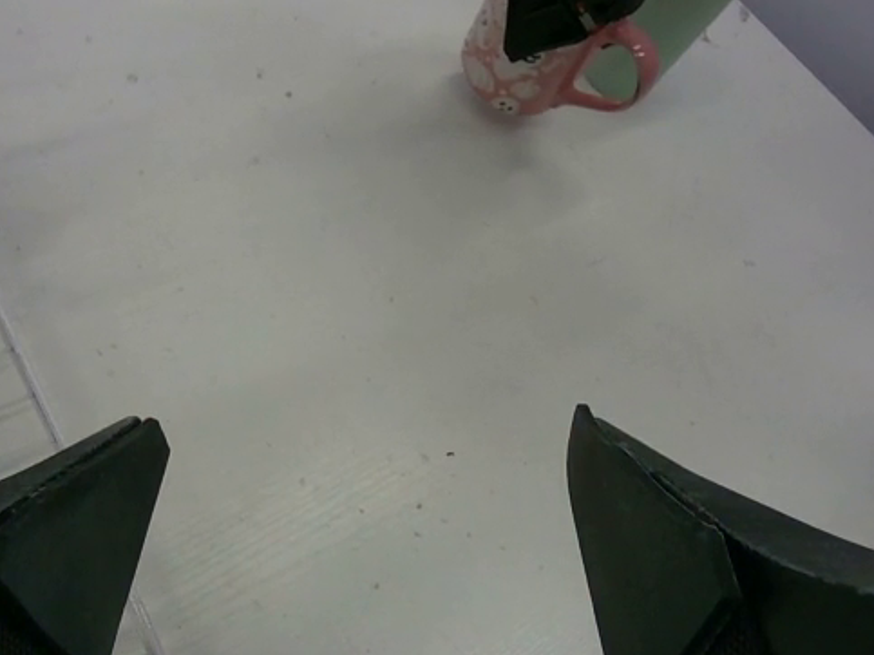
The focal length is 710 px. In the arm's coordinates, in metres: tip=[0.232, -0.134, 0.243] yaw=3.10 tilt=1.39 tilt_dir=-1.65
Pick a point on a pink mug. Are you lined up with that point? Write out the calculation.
Pink mug: at (534, 85)
Where the gripper would land, going straight down: (261, 637)
Offset right in the picture ≈ 0.154 m
Offset up in the picture ≈ 0.367 m
Picture right, in the arm's axes = (cos(yaw), sin(yaw)) = (cos(3.10), sin(3.10)) = (-0.999, 0.042)
Picture up, in the arm's axes = (-sin(yaw), cos(yaw)) = (-0.042, -0.999)
Move = offset right × picture right + offset up × picture up = 0.154 × (-0.999, 0.042) + 0.367 × (-0.042, -0.999) = (-0.169, -0.360) m
Goal = tip + move = (0.232, -0.134) + (-0.169, -0.360) = (0.063, -0.494) m
Distance to move = √((-0.169)² + (-0.360)²) = 0.398 m
Lined up (within 0.02 m)? 0.398 ≥ 0.02, so no
